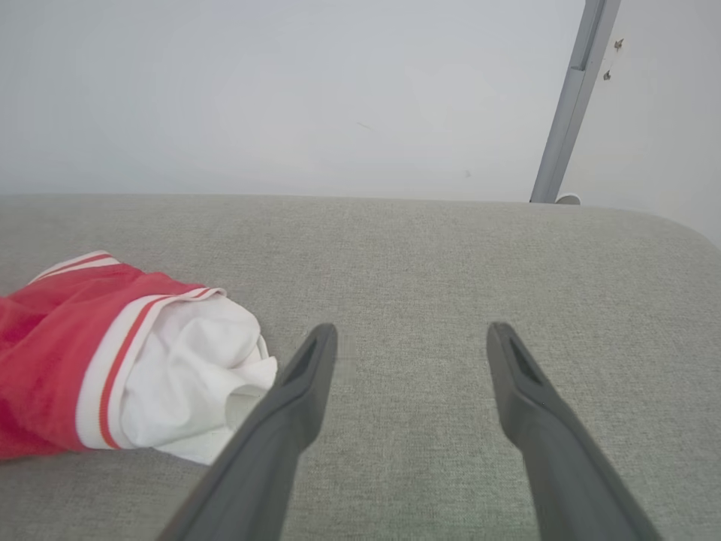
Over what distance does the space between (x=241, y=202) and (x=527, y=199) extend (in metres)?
0.423

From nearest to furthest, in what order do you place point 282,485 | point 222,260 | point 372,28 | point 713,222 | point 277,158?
point 282,485
point 222,260
point 372,28
point 277,158
point 713,222

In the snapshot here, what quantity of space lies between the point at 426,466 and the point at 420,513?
20mm

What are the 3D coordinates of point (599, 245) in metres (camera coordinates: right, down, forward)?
(0.217, -0.023, 0.314)

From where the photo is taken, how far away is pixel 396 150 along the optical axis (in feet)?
1.692

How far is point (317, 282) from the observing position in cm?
27.3

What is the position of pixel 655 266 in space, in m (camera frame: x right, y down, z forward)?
(0.254, -0.003, 0.290)

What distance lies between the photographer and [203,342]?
176mm

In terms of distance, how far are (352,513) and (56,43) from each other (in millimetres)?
579

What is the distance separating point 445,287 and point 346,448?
13.2cm

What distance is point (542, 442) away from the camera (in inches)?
2.66

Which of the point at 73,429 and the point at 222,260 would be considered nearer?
the point at 73,429

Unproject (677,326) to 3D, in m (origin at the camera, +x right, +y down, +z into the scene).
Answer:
(0.225, 0.040, 0.237)

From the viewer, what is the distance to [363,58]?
44.3cm

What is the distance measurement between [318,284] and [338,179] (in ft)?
1.017

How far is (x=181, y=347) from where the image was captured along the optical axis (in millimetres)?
168

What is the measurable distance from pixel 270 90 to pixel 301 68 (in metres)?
0.049

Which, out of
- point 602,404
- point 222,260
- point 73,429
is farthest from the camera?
point 222,260

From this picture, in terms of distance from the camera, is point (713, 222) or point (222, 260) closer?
point (222, 260)

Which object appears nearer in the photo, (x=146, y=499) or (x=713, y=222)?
(x=146, y=499)

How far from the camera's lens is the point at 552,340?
9.00 inches

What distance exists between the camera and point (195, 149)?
52.4 cm

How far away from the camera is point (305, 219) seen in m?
0.349
